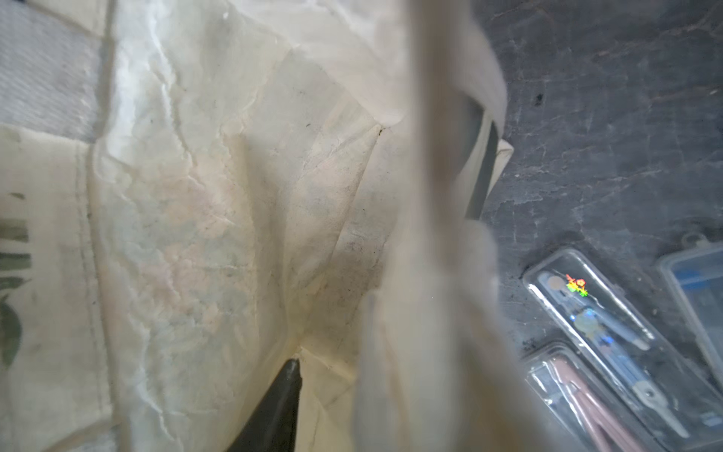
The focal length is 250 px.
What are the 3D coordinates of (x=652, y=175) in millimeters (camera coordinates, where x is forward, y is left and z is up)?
(180, -214, 34)

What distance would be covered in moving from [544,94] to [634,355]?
19.8cm

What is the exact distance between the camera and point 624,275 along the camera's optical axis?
0.190 m

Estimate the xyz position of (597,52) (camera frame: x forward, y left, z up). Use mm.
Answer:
(190, -185, 121)

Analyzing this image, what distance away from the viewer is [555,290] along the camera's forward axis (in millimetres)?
210

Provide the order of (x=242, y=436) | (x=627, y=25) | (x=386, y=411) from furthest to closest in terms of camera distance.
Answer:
1. (x=627, y=25)
2. (x=386, y=411)
3. (x=242, y=436)

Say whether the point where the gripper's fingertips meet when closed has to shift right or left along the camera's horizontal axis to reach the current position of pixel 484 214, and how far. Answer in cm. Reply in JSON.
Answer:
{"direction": "right", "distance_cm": 12.1}

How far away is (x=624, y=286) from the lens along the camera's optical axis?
0.623 feet

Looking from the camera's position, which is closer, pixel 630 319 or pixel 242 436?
pixel 242 436

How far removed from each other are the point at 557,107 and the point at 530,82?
29 mm

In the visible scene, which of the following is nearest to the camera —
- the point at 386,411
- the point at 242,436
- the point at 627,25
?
the point at 242,436

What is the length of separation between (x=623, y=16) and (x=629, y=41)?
0.017 metres

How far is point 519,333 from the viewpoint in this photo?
0.730ft

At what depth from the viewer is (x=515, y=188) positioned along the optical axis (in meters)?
0.219

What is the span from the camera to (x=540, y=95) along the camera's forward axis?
20.7 cm

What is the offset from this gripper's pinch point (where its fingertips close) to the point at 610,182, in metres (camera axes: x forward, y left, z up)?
(0.095, -0.194, 0.081)

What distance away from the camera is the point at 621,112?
0.608 feet

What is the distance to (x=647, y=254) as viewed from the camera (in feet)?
0.600

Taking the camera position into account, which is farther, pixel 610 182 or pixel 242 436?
pixel 610 182

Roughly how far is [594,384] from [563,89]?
21.9cm

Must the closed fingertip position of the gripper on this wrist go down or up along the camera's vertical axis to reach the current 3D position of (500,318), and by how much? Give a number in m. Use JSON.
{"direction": "down", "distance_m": 0.028}

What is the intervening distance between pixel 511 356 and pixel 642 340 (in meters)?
0.087

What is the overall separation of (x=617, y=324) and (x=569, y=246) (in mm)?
62

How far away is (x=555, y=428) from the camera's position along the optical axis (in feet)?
0.701

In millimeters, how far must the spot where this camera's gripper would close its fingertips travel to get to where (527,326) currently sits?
200

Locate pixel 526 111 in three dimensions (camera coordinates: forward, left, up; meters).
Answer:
(0.212, -0.147, 0.090)

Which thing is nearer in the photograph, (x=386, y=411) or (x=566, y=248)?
(x=386, y=411)
